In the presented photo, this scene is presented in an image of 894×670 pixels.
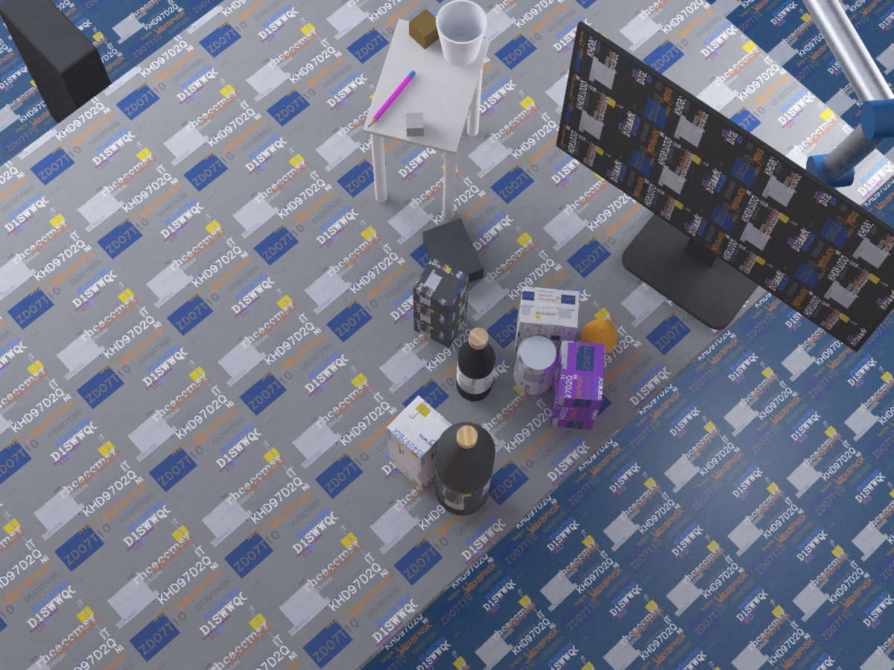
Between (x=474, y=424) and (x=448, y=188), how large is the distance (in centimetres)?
46.7

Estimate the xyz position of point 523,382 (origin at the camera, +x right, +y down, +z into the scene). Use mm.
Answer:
(126, 78, 2336)

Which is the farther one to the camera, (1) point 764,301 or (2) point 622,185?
(1) point 764,301

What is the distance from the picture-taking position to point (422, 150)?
100.06 inches

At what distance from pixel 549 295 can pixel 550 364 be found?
110mm

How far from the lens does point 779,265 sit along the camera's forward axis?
227.0 cm

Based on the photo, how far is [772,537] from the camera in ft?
10.608

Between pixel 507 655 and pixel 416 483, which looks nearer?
pixel 416 483

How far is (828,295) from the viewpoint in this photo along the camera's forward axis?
2.245 m

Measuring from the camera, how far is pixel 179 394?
237.4 cm

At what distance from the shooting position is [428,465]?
223.3 cm

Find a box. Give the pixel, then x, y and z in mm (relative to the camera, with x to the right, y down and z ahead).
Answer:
[547, 315], at (161, -32, 2261)

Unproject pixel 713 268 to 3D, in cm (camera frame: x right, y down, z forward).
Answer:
(46.2, -11.6, 245.6)

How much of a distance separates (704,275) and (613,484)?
0.938 metres

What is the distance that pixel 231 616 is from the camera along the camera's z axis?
2.246m

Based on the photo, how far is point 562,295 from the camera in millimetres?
2273

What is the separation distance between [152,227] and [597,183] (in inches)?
31.05
